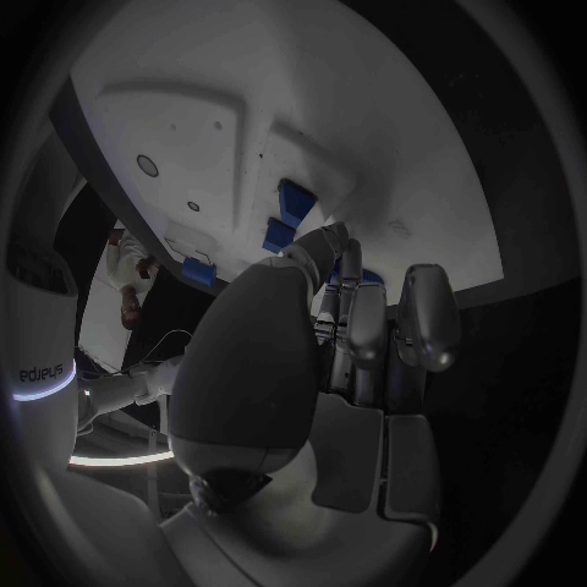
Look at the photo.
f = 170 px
> Is pixel x=389, y=270 farther from the camera than pixel x=336, y=155, or is it the other way around? Reply in plain English.
Of the two, pixel x=389, y=270 and pixel x=336, y=155, the farther is pixel x=389, y=270.
> If I'm looking through this camera, how far away is pixel x=374, y=212? (Unit: cm) No need to be exact. Reply in plain English.
Along the camera's viewing axis, pixel x=374, y=212 is 9 centimeters out.
> Kindly provide the distance between pixel x=214, y=203 and pixel x=421, y=169. (Unit: cm) No need to be exact. Reply in plain English.
Measured in 3D, the distance from pixel x=214, y=203 to pixel x=421, y=169 is 13 centimeters.
> Estimate the camera's range to pixel x=267, y=163. (Unit: cm) No need to be exact. Reply in plain English.
From the lens, pixel x=267, y=163 is about 7 centimeters away.
> please estimate depth for pixel x=270, y=126
(Unit: cm) No need to be exact. Reply in plain English.
Seen from the camera, pixel x=270, y=126 lies at a depth of 6 centimeters.
> What is the distance between the camera and pixel x=214, y=203? (Unit: cm) No need to be exact. Reply in plain English.
The image puts pixel x=214, y=203 at a depth of 11 centimeters.
